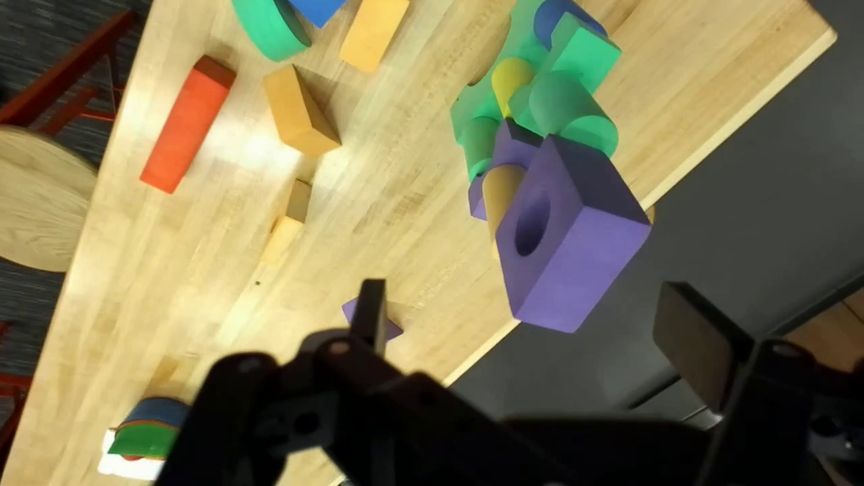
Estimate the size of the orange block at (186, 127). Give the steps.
Actual size ≈ 15.4 cm
Endpoints: (156, 188), (219, 63)
Size in pixels = √((219 − 156)² + (188 − 63)²) = 140 px
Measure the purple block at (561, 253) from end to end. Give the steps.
Actual size ≈ 9.8 cm
Endpoints: (527, 322), (609, 160)
Size in pixels = √((609 − 527)² + (322 − 160)²) = 182 px
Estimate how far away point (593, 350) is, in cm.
254.9
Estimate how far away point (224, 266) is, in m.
0.664
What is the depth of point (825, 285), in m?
2.343
